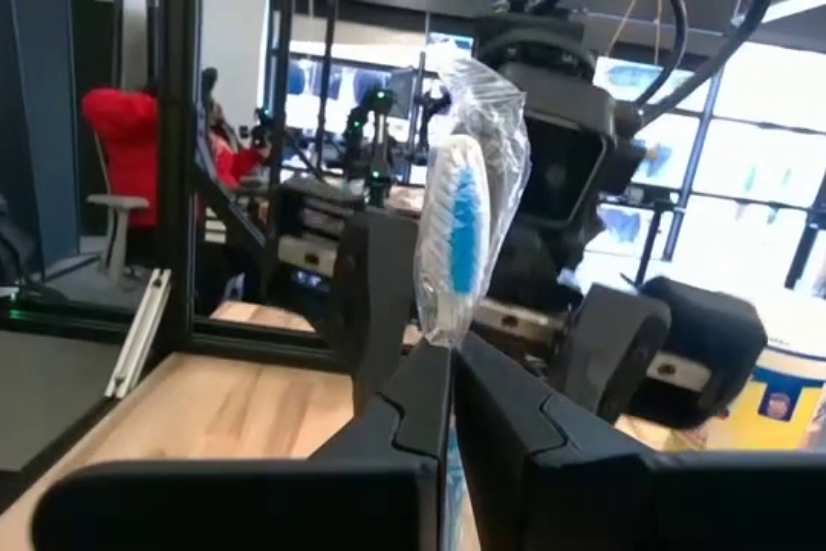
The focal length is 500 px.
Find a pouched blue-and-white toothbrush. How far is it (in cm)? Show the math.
Pixel: (455, 216)
Edges: (418, 236), (488, 244)
Span in the image = √((488 − 418)² + (244 − 236)²) = 70 px
Actual span ≈ 1.5 cm
Distance from the camera = focal length × actual span / span in the image = 500 × 1.5 / 70 = 10.7 cm
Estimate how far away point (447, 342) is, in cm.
9.9
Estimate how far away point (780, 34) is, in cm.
397.9
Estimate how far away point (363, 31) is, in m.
3.985
